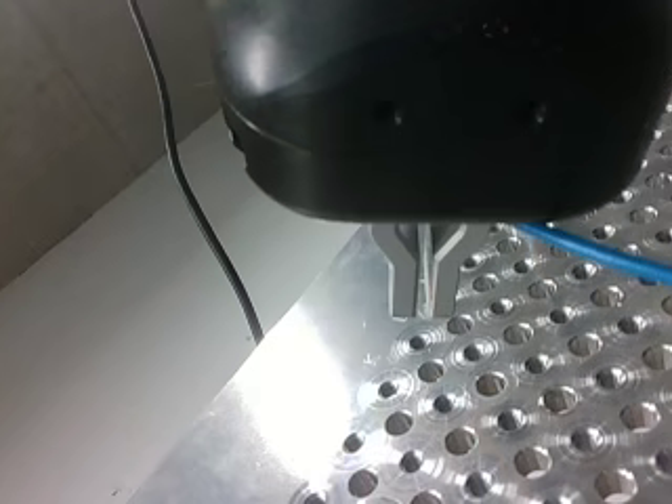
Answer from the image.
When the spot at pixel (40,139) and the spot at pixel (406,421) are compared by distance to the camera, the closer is the spot at pixel (406,421).
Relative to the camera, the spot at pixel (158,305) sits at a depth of 1.7 m.
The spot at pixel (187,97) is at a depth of 2.6 m.
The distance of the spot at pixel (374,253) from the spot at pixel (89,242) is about 2.2 m.
